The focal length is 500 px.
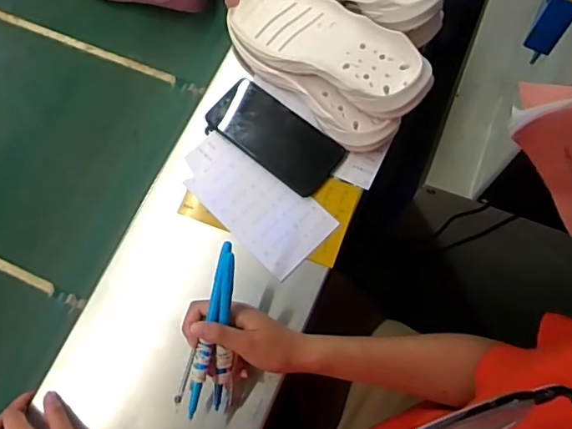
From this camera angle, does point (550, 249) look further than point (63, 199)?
Yes

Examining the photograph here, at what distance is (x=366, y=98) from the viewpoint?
1.800 ft

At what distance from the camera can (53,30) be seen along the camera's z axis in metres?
0.719

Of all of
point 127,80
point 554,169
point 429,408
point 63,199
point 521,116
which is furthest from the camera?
point 127,80

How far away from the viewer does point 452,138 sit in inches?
25.78

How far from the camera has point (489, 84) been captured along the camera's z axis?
0.654 meters

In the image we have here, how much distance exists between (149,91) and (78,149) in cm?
12.0

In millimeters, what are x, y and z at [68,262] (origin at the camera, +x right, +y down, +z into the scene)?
(-259, 57, 601)

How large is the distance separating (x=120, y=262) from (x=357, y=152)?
0.300 meters

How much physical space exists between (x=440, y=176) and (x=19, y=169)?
1.768 feet

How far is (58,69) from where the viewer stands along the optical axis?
0.694 m

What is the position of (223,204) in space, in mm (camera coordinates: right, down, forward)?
(-73, -12, 589)

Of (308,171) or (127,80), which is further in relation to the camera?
(127,80)

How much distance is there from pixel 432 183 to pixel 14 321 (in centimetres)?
53.5

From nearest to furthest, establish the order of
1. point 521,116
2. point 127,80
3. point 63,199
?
point 521,116, point 63,199, point 127,80

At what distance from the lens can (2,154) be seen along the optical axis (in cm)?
65.5

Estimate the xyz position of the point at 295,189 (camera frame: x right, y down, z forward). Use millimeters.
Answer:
(11, -29, 590)

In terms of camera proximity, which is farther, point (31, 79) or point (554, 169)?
point (31, 79)

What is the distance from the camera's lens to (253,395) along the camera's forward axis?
0.526m

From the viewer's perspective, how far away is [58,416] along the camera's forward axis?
0.508 meters

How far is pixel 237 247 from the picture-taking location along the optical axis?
22.42 inches

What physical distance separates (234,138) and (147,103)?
146 millimetres

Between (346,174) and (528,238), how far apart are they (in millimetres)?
306
